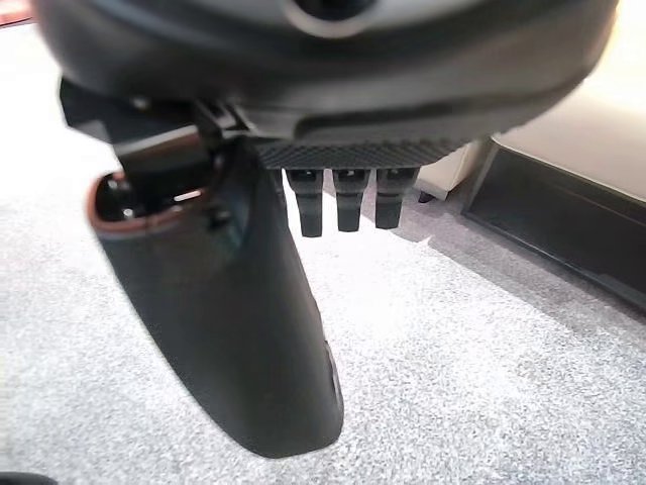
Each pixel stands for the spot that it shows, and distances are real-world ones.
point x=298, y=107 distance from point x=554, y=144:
61.2 cm
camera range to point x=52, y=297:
56.2 cm
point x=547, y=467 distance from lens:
39.6 cm
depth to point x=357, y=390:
46.1 cm
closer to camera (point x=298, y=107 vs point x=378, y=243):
point x=298, y=107
